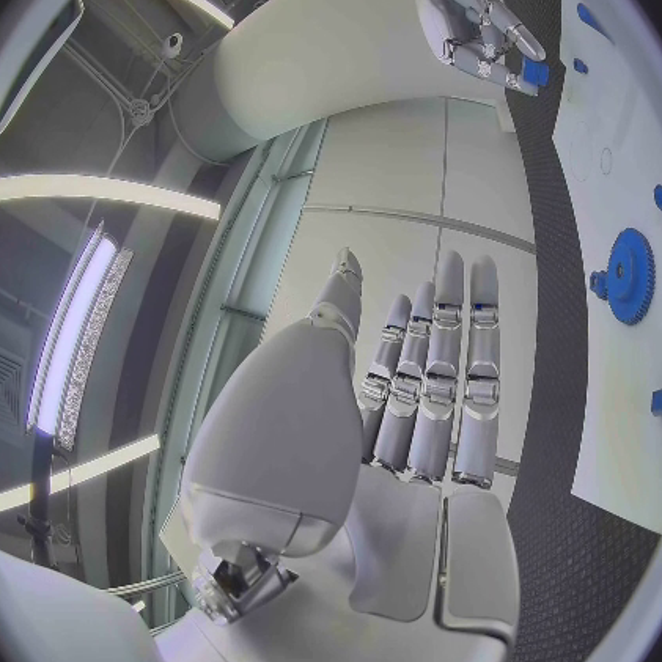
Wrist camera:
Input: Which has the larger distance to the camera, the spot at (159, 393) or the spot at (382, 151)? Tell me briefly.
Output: The spot at (159, 393) is farther.
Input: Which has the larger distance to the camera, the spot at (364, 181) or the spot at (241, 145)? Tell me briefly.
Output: The spot at (241, 145) is farther.
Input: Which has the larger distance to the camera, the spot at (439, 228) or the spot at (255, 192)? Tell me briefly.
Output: The spot at (255, 192) is farther.
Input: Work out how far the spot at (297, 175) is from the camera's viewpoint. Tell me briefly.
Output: It's roughly 1.82 metres from the lens.
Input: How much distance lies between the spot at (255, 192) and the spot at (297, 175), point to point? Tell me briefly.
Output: Around 0.42 metres.
